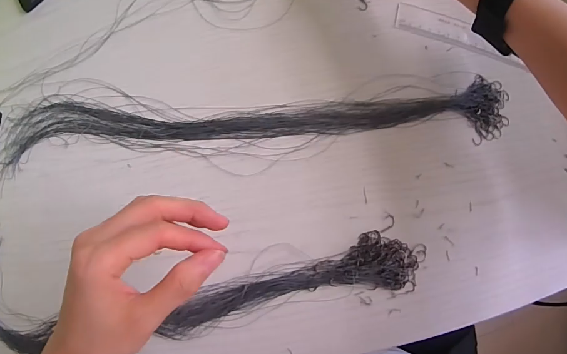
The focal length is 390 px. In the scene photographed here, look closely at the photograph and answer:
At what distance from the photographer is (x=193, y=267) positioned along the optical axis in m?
0.199

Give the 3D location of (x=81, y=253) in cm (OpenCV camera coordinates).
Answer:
(-10.6, 4.1, 17.9)

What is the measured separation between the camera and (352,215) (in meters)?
0.305

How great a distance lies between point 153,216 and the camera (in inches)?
8.49

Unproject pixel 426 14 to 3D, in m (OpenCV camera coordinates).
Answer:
(0.145, -0.163, 0.345)

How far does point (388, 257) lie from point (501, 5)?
8.02 inches

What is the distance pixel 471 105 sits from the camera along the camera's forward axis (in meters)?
0.315

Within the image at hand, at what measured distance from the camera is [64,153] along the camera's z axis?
1.105 ft

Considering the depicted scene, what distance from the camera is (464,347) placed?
46.4 centimetres

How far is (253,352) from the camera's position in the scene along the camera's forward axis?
28.6 cm

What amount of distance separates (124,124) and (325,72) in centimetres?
19.3

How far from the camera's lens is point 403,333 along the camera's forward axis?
0.281 m

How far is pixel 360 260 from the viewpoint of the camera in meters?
0.292

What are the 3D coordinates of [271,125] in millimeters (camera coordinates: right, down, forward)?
(-11, -44, 328)
